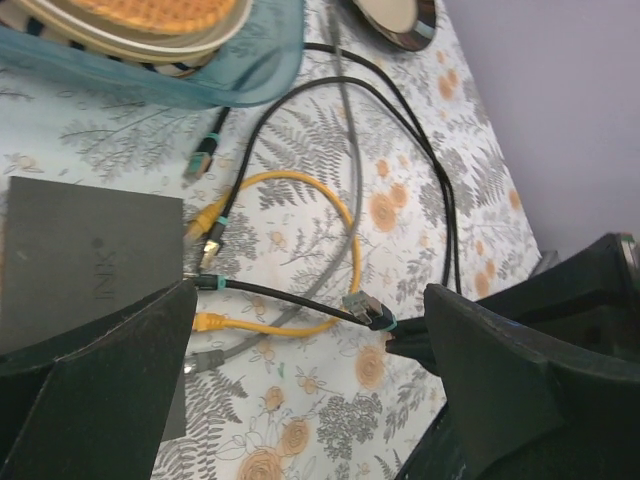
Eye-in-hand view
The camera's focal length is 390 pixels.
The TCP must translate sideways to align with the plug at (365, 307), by 2.7 cm right.
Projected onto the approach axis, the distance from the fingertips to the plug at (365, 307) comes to 1.8 cm.
